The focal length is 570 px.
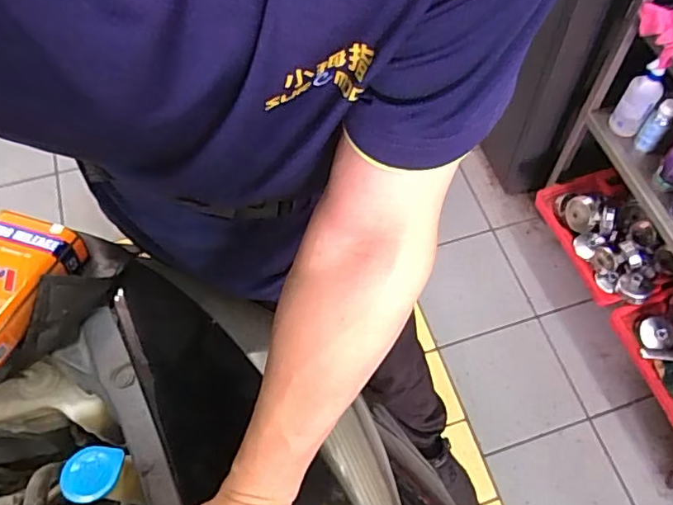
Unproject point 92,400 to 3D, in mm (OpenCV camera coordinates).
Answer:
(-305, 189, 738)

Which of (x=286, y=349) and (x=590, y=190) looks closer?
(x=286, y=349)

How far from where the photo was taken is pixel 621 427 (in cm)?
142.2

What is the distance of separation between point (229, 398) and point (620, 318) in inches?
41.80

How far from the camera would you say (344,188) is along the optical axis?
349 millimetres

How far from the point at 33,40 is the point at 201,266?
14.68 inches

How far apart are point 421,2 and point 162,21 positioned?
11.1 cm

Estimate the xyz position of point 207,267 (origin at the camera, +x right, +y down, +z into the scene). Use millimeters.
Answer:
(-136, 18, 626)

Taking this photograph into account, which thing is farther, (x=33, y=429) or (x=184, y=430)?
(x=33, y=429)

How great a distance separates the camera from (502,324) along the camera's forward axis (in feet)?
5.156

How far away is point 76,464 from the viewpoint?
2.136ft

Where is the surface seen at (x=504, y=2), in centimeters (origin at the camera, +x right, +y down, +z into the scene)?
(7.7, -11.3, 26.3)

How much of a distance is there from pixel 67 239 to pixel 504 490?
1.135m

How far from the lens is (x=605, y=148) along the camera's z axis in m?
1.359

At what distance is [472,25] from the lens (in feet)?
0.886

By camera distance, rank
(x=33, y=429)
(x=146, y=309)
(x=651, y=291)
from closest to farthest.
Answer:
(x=146, y=309) < (x=33, y=429) < (x=651, y=291)

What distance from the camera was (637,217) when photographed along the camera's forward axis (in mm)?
1433

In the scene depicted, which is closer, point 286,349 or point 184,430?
point 286,349

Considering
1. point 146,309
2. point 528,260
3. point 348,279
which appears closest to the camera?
point 348,279

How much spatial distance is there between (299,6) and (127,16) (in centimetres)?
7.1

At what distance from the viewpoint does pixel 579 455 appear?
1.400 m

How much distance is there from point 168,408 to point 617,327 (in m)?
1.131

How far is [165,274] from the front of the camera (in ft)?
2.625
